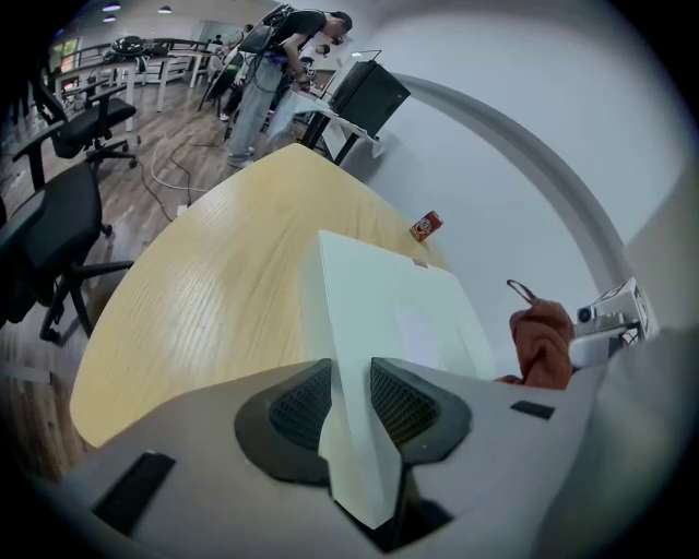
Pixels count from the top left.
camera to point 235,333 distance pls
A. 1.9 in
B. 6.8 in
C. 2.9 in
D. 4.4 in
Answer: D
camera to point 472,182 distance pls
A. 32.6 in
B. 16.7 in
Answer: A
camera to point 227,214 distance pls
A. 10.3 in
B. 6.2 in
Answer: B
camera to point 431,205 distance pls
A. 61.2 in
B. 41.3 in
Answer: B
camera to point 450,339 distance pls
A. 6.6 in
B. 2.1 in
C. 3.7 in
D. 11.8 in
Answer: A
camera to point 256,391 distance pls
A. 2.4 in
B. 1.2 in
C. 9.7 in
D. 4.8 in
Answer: A
